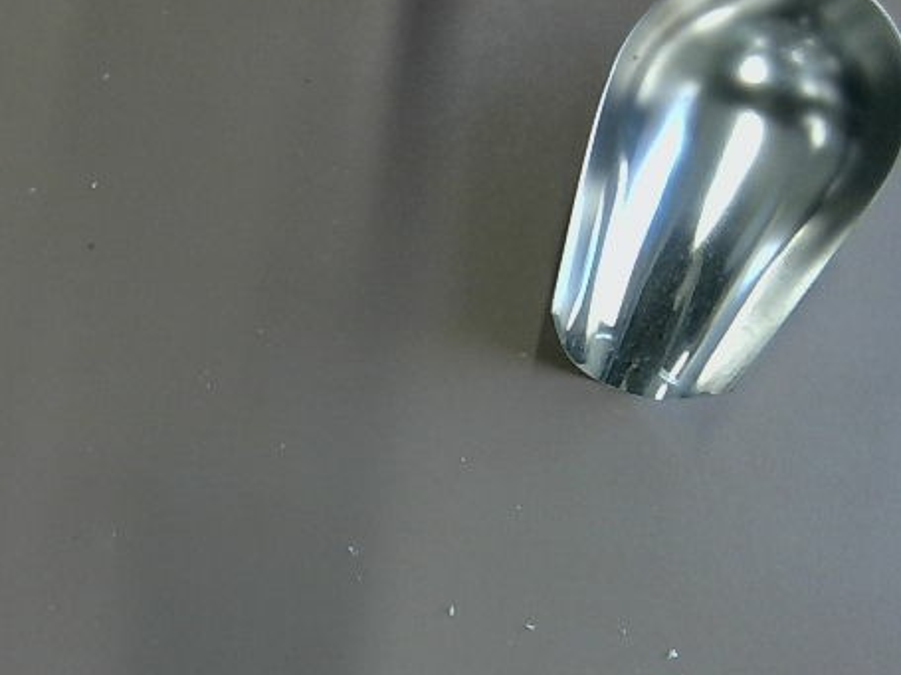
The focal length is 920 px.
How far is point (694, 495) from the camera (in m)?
0.332
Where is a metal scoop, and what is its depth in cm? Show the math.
Location: (733, 189)
Endpoints: (611, 71), (850, 230)
Size in the image = sqrt((850 - 611)^2 + (230 - 71)^2) = 287 px
True size: about 9.6 cm
Distance from the camera = focal length * true size / size in the image = 920 * 9.6 / 287 = 30.8 cm
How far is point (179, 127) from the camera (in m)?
0.347
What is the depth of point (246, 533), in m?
0.340
